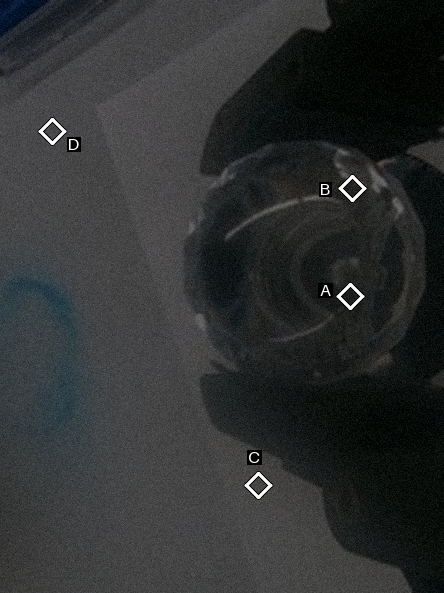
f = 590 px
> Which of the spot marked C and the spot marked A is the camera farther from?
the spot marked C
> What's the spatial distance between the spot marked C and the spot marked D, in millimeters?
approximately 117 mm
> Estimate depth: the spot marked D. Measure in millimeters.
approximately 176 mm
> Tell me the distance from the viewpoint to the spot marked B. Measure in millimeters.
approximately 80 mm
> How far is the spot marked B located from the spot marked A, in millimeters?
approximately 15 mm
